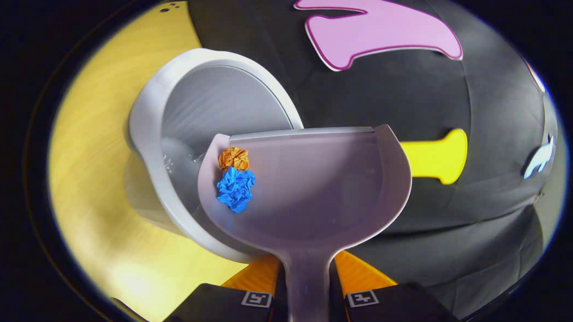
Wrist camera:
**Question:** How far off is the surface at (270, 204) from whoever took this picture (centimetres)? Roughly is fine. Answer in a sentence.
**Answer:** From where the picture was taken, the surface at (270, 204) is about 16 cm away.

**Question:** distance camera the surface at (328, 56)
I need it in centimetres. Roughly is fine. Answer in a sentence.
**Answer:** Relative to the camera, the surface at (328, 56) sits at a depth of 29 cm.

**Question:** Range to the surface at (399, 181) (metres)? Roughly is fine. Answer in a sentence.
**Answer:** The surface at (399, 181) is at a depth of 0.13 m.

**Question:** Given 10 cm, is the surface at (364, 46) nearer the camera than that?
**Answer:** No.

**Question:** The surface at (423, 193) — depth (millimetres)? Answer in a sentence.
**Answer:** The z-distance from the camera to the surface at (423, 193) is 347 mm.

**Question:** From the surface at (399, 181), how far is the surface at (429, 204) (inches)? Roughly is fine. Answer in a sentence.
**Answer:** The direct distance between the surface at (399, 181) and the surface at (429, 204) works out to 16 in.

